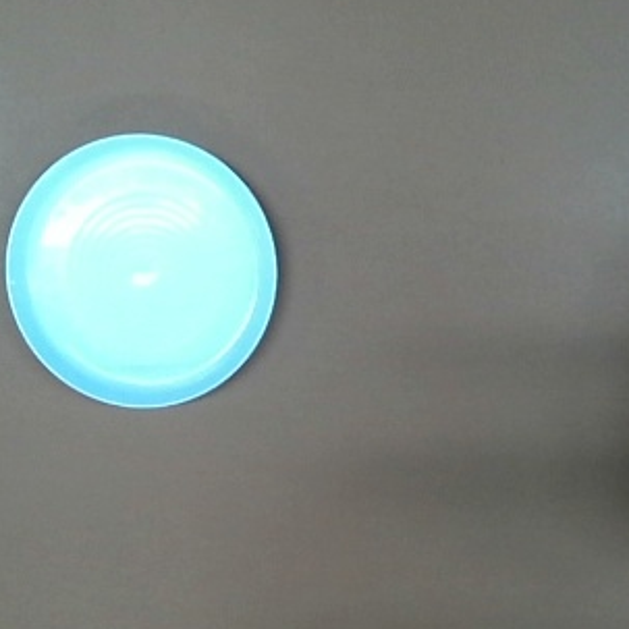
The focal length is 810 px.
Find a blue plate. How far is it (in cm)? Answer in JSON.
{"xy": [142, 256], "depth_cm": 55.8}
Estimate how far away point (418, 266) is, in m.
0.563
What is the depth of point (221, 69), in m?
0.546
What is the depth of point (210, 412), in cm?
57.8
